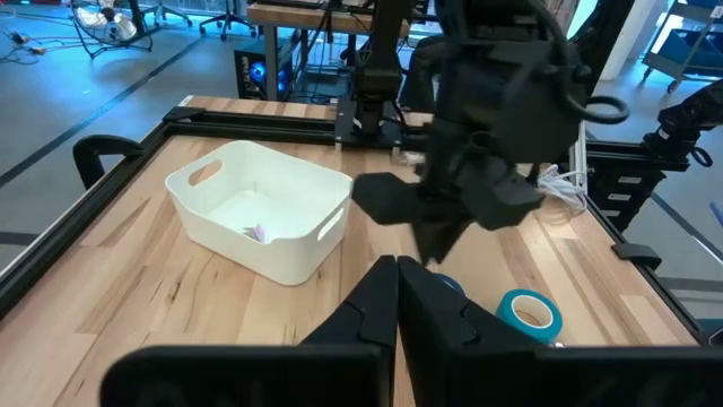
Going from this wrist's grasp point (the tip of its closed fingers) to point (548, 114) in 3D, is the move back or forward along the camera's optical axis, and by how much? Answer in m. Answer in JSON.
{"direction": "forward", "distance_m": 0.125}

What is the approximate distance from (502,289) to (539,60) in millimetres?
293

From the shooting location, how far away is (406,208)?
1.010 feet

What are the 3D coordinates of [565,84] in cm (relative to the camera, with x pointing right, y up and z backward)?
(12.6, 7.7, -22.7)

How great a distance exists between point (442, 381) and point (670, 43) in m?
4.924

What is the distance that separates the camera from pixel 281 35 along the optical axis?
2390 mm

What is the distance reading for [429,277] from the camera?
8.8cm

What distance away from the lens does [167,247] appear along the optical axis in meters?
0.446

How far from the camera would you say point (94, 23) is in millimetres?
3449

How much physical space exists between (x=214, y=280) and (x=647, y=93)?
15.350ft

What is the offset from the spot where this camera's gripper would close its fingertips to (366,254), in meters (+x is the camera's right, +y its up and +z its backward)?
(-0.007, -0.042, -0.357)

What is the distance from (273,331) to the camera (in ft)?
1.203

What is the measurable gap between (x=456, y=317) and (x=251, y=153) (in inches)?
19.32

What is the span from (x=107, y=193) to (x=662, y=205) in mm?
2775

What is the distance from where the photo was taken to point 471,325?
0.065 metres

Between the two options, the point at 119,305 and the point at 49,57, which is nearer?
the point at 119,305

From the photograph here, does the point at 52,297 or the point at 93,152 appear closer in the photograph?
the point at 52,297

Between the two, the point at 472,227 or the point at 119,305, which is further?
the point at 472,227

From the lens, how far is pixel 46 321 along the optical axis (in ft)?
1.155

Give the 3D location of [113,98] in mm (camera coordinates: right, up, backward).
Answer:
(-1901, 820, -2750)

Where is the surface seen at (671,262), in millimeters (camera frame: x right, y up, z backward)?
(1534, -278, -1803)

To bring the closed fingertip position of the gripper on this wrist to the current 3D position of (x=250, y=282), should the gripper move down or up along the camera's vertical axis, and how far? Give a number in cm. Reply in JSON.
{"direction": "down", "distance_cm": 6.6}

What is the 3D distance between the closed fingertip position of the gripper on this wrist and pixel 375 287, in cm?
2.9

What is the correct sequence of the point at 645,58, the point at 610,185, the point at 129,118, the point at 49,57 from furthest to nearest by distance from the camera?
the point at 645,58, the point at 49,57, the point at 129,118, the point at 610,185

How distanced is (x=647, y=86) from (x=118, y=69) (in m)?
5.279

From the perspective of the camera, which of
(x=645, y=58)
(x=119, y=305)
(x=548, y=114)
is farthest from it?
(x=645, y=58)

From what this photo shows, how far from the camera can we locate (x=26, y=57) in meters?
3.279
